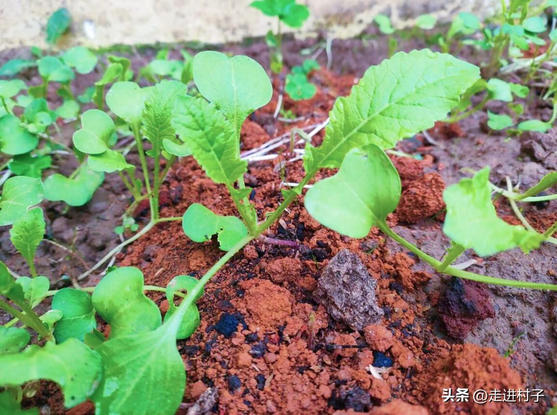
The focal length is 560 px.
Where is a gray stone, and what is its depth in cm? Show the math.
Location: (348, 291)
Edge pixels: (333, 257), (365, 326)
Size in pixels = √((365 − 333)² + (326 − 257)²) = 76 px
Physical size ≈ 2.1 cm
Depth = focal length × physical size ÷ size in pixels = 560 × 2.1 ÷ 76 = 15.5 cm
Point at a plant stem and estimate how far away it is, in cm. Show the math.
Location: (117, 249)
Edge pixels: (77, 279), (154, 222)
Size in pixels = √((154 − 77)² + (279 − 222)²) = 96 px
Physical size ≈ 3.4 cm
Depth = focal length × physical size ÷ size in pixels = 560 × 3.4 ÷ 96 = 19.8 cm
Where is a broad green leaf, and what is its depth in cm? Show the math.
Location: (393, 104)
Edge pixels: (304, 158), (466, 62)
Size in pixels = √((466 − 304)² + (158 − 62)²) = 188 px
Physical size ≈ 5.4 cm
Depth = focal length × physical size ÷ size in pixels = 560 × 5.4 ÷ 188 = 16.1 cm
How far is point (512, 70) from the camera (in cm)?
25.5
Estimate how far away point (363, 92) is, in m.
0.161
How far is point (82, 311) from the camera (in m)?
0.162
